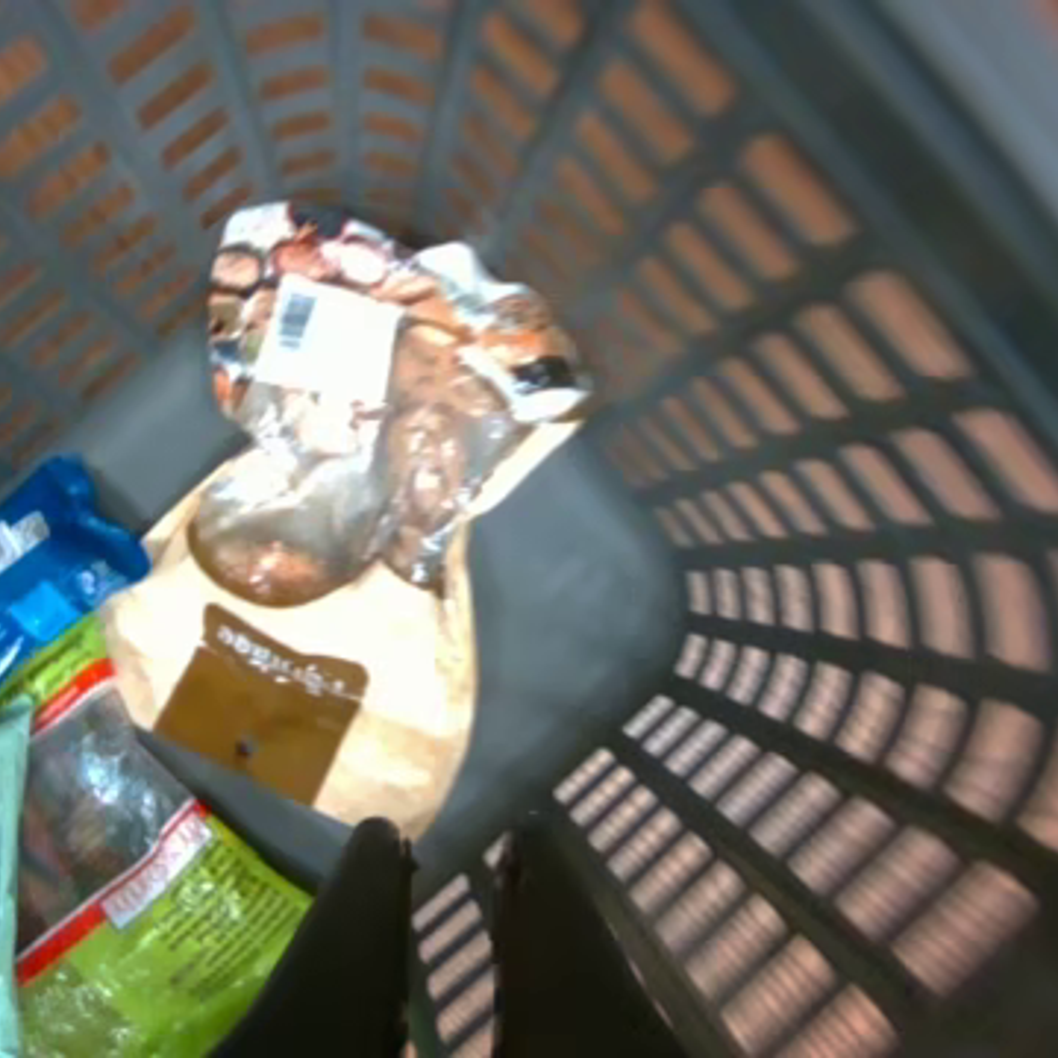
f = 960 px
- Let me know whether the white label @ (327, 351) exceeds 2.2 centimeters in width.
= yep
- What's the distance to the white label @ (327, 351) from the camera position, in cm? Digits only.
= 34.8
